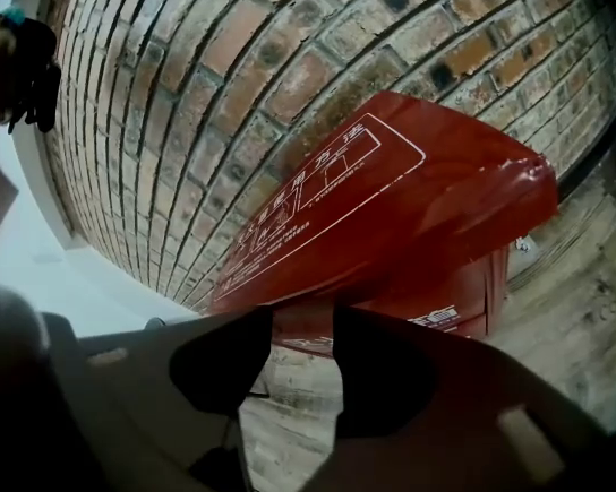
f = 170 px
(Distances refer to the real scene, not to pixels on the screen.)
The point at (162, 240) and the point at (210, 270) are 18.9 cm apart.
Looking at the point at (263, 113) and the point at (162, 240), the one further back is the point at (162, 240).
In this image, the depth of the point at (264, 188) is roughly 29.1 cm.
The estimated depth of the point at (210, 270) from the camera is 54.5 cm.
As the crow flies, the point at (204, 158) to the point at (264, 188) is 12.3 cm.
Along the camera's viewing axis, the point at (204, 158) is 25.0 cm out.
